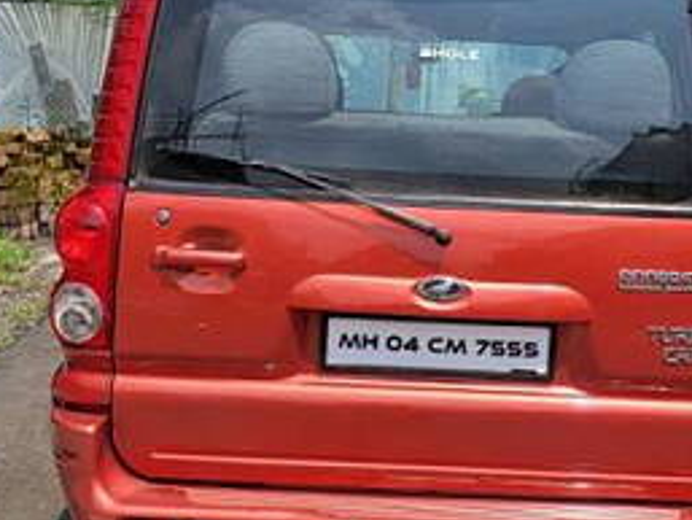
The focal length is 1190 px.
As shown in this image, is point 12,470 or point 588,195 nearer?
point 588,195

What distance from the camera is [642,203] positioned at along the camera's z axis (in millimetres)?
2709

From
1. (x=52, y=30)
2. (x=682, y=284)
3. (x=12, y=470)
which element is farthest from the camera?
(x=52, y=30)

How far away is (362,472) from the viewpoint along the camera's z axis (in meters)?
2.76

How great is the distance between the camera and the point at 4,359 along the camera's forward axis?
662 centimetres

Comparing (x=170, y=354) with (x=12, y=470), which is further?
(x=12, y=470)

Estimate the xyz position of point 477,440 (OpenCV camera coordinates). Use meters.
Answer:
(0.30, 0.41, 2.74)

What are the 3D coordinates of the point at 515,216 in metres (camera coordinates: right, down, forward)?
(0.38, -0.10, 2.68)

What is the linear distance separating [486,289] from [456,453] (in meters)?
0.39

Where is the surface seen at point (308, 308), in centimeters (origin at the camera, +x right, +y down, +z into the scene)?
(-8, 11, 270)

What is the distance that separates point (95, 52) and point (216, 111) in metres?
11.9

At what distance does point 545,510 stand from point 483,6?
1204mm

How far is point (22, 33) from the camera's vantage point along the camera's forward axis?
44.9ft

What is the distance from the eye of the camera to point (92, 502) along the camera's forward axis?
2750mm

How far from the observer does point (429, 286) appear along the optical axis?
8.79 ft

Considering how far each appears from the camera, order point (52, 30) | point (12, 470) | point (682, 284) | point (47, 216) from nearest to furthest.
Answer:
point (682, 284) < point (12, 470) < point (47, 216) < point (52, 30)

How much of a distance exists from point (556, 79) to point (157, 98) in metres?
0.95

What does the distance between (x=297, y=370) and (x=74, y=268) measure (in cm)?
55

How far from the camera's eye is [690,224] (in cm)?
267

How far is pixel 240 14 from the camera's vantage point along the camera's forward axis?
2.84m

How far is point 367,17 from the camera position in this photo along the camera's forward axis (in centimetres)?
289

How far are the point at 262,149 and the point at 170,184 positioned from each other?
0.73 ft
